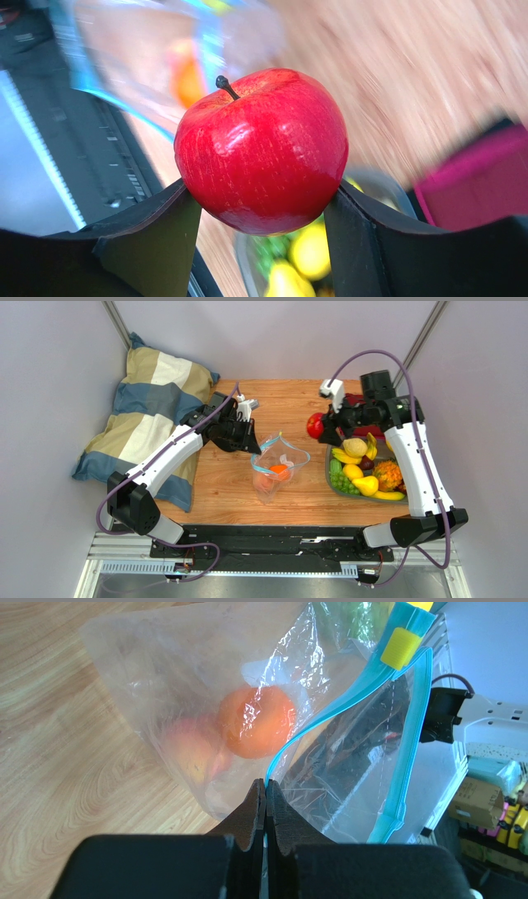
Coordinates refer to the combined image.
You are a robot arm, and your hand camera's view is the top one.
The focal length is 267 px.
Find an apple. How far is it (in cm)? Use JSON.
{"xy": [264, 151], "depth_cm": 9.3}
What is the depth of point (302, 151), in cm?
9.5
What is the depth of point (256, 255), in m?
0.369
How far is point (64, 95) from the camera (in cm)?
45.7
